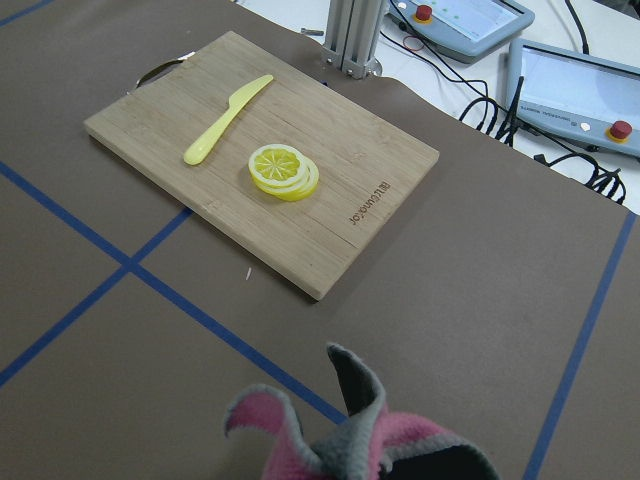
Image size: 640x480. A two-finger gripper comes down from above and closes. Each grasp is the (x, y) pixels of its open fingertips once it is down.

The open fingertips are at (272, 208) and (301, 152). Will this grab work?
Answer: Yes

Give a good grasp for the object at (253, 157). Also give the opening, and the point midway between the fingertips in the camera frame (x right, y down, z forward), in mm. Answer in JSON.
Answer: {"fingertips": [[240, 174], [326, 181]], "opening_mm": 90, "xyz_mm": [-39, -64, 487]}

